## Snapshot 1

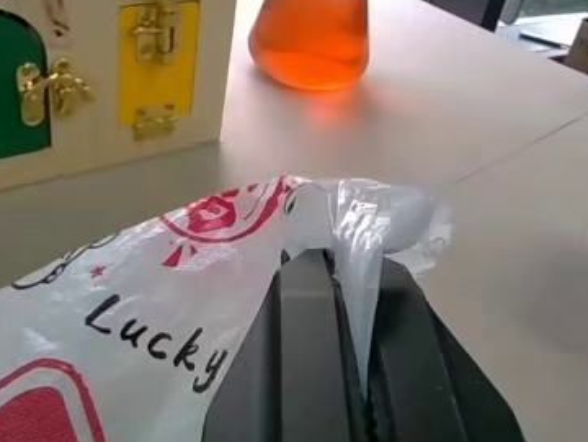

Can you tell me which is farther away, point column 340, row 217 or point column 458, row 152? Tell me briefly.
Point column 458, row 152 lies farther out.
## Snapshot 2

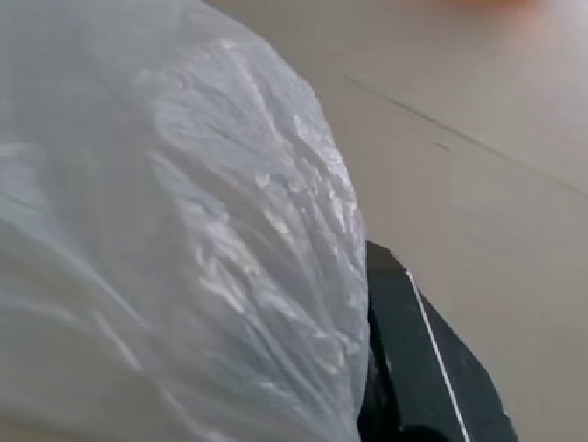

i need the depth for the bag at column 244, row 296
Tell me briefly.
Maybe 6.4 cm.
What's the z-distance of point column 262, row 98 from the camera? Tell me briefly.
That's 8.6 cm.
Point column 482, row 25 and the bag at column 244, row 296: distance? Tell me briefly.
I get 28.4 cm.
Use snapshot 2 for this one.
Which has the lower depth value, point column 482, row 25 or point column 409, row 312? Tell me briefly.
I'd say point column 409, row 312.
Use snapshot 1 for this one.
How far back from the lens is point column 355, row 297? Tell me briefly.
I'd say 7.7 cm.
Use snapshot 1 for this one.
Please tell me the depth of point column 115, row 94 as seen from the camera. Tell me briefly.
Roughly 34.5 cm from the viewpoint.
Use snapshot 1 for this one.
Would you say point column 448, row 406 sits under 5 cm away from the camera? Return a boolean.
false
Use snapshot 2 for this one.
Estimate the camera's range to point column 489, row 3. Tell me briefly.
Its depth is about 31.3 cm.
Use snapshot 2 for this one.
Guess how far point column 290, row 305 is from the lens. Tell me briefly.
Looks like 6.4 cm.
